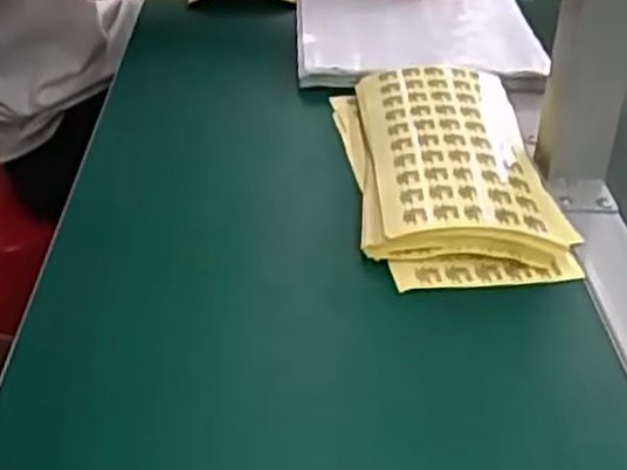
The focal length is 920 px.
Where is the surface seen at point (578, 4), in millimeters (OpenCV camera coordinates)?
(150, -131, 518)

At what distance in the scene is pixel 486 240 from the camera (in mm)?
506

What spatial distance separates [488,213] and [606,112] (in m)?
0.113

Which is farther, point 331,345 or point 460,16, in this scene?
point 460,16

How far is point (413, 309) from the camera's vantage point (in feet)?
1.654

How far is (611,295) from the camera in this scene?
1.766 ft

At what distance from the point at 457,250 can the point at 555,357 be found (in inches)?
3.20

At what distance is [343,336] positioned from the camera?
531 millimetres

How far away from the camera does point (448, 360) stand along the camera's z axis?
522 mm

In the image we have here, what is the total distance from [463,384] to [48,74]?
0.560 metres

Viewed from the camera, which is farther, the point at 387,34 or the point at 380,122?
the point at 387,34

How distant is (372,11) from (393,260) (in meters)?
0.404

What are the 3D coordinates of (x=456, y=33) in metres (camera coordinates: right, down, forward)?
(0.136, -0.192, 0.869)

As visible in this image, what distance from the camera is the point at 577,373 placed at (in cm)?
51.9

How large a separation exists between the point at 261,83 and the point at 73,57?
0.201 metres

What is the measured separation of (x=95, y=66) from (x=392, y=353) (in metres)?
0.521

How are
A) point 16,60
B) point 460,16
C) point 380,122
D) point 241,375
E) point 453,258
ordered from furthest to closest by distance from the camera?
point 16,60
point 460,16
point 380,122
point 241,375
point 453,258

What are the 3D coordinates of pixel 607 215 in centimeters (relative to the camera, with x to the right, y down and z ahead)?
(18.1, -1.2, 56.6)

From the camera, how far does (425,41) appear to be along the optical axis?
0.879 m

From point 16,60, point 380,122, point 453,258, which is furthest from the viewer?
point 16,60

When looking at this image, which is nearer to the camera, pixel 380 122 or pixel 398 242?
pixel 398 242

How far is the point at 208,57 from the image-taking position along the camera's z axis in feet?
2.745

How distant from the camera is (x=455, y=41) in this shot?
0.882m
